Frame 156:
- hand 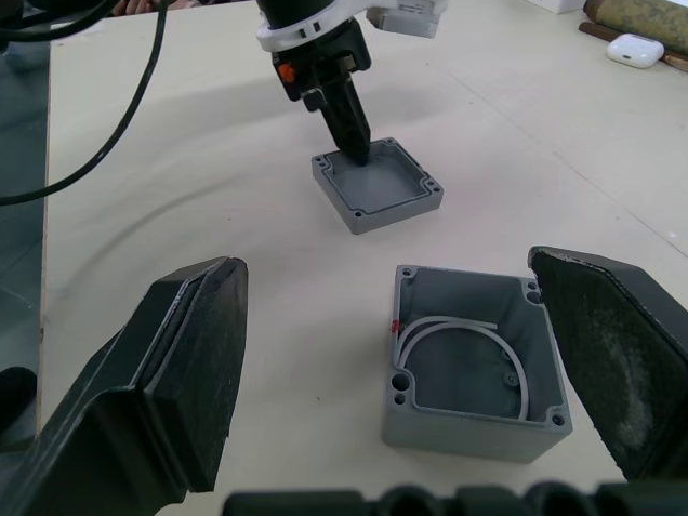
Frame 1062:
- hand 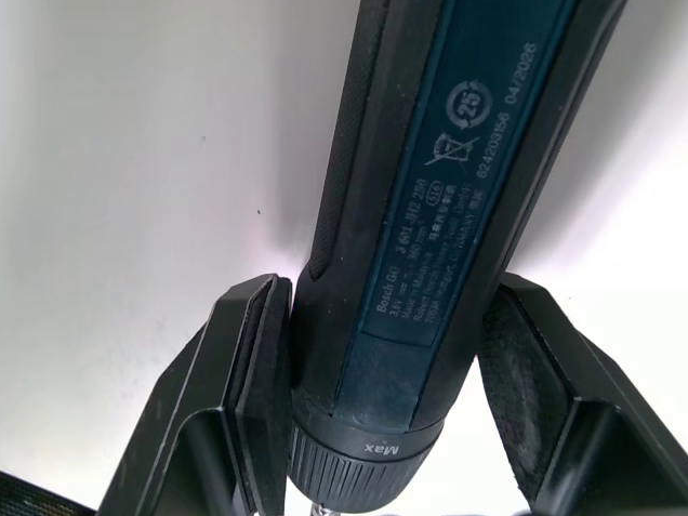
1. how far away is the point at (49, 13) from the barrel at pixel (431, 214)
approx 0.084 meters
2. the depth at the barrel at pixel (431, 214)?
The depth is 0.062 meters.
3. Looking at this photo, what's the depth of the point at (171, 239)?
Looks like 0.104 meters.
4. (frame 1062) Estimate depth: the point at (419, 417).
Depth: 0.083 meters.
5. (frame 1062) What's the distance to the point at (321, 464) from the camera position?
That's 0.090 meters.
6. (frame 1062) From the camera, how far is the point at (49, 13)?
Looks like 0.081 meters.
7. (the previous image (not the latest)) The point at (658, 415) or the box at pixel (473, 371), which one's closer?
Pretty sure it's the point at (658, 415).
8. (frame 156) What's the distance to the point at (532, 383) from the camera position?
That's 0.192 meters.
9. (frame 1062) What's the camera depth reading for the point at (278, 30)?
Approximately 0.076 meters.
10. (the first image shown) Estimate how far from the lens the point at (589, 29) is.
Somewhere near 0.512 meters.
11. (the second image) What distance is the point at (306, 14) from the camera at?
Around 0.074 meters.
